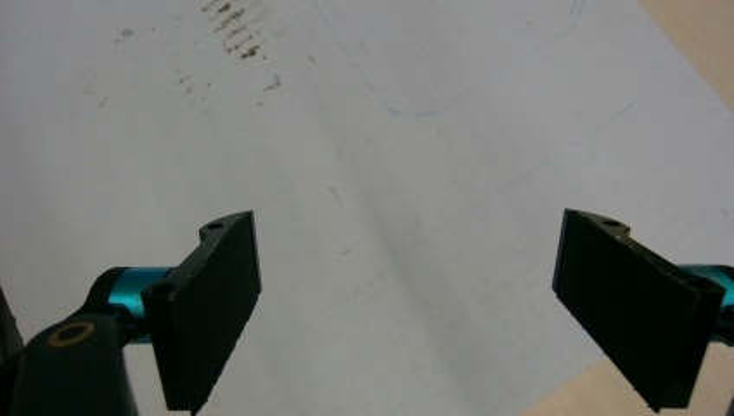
Query: Tell me the distance from the viewpoint to the point at (199,51). Report lengths in centimeters. Return JSON.
Result: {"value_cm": 29.0}
Query: Tell me the distance from the viewpoint to the point at (141,181). Report lengths in centimeters. Return JSON.
Result: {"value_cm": 27.5}
Query: Tell me the distance from the viewpoint to the point at (18,304). Report lengths in centimeters. Return JSON.
Result: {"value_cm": 26.6}
Query: Tell me the distance from the viewpoint to the stained white sheet at (364,130). Report lengths in centimeters. Return JSON.
Result: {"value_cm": 27.2}
Query: Tell me the distance from the viewpoint to the point at (99,120). Report lengths in centimeters. Return JSON.
Result: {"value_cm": 28.5}
Query: Tell me the distance from the viewpoint to the point at (544,304). Report lengths in centimeters. Return JSON.
Result: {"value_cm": 24.7}
Query: depth of the point at (343,269)
Report lengths in centimeters. Return JSON.
Result: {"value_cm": 25.7}
Query: What's the z-distance of the point at (419,325) from the camera? Report lengths in centimeters. Return JSON.
Result: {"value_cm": 24.9}
